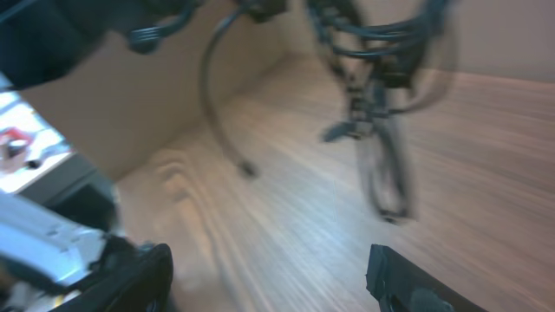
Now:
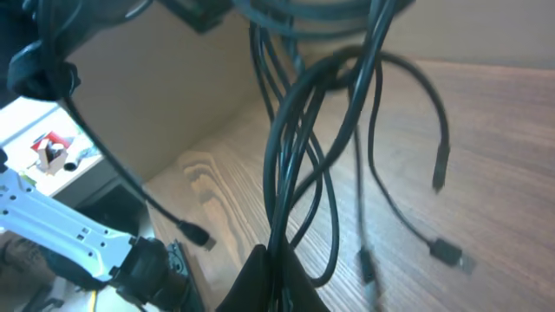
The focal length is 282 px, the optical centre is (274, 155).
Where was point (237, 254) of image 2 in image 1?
[211, 255]
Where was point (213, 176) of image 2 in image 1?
[187, 175]
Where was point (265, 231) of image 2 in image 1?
[242, 231]
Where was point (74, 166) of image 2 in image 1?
[37, 164]
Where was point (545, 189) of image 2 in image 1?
[501, 189]
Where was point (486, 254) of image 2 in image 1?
[449, 251]
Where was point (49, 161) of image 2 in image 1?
[9, 158]
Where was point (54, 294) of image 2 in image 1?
[14, 300]
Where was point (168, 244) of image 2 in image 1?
[140, 245]
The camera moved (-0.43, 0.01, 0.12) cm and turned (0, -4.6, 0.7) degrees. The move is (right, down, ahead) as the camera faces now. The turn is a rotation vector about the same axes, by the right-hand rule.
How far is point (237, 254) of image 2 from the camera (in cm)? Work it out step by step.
Match in image 1: (211, 255)
Lens distortion: small
With the camera's turn undone = (211, 255) rotated by (0, 4.6, -0.7) degrees = (236, 254)
Parallax in x = 236 - 237 = -1 px, too small to triangulate
Estimated depth ≈ 54.1 cm
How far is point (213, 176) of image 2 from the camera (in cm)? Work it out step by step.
Match in image 1: (187, 175)
Lens distortion: small
With the camera's turn undone = (187, 175) rotated by (0, 4.6, -0.7) degrees = (211, 175)
Parallax in x = 211 - 213 = -2 px, too small to triangulate
Estimated depth ≈ 78.2 cm
